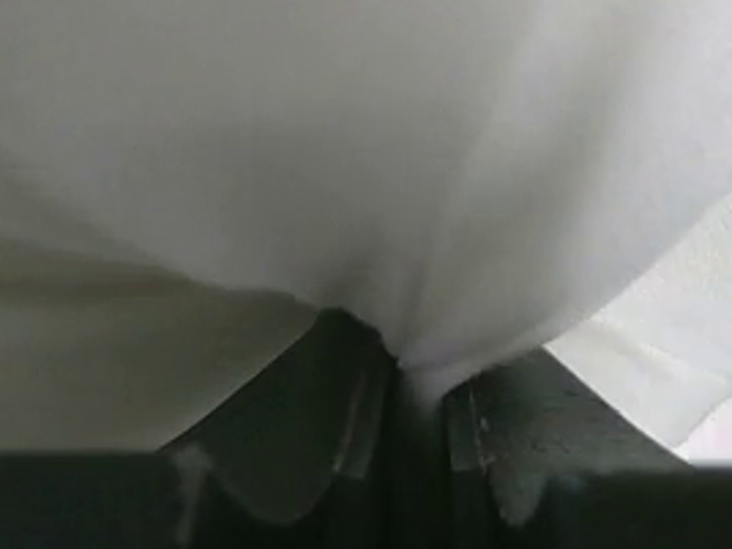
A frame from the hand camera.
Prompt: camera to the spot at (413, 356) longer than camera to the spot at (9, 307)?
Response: No

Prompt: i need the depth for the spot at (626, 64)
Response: Approx. 19.8 cm

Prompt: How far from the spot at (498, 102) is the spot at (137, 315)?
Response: Approx. 8.8 cm

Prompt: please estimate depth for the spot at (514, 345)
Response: Approx. 10.5 cm

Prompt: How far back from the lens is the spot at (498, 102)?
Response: Approx. 20.0 cm

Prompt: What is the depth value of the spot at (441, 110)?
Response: Approx. 20.1 cm

